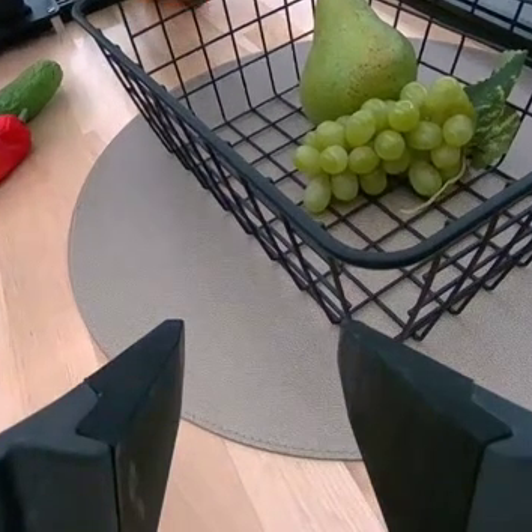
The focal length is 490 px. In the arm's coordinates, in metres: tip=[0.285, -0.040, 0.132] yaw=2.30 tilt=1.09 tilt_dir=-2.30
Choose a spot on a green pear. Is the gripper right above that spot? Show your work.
Green pear: pixel (356, 59)
Where the gripper would land: (316, 503)
Gap right in the image ≈ 0.056 m
Gap up in the image ≈ 0.219 m
Image right, in the arm's axes = (cos(yaw), sin(yaw)) = (cos(2.30), sin(2.30)) = (-0.666, 0.746)
Image up, in the arm's axes = (-sin(yaw), cos(yaw)) = (-0.746, -0.666)
Move = gap right × image right + gap up × image up = 0.056 × (-0.666, 0.746) + 0.219 × (-0.746, -0.666) = (-0.201, -0.104) m
Goal = tip + move = (0.285, -0.040) + (-0.201, -0.104) = (0.084, -0.144) m
Distance to move = √((-0.201)² + (-0.104)²) = 0.226 m
Lined up (within 0.02 m)? 0.226 ≥ 0.02, so no
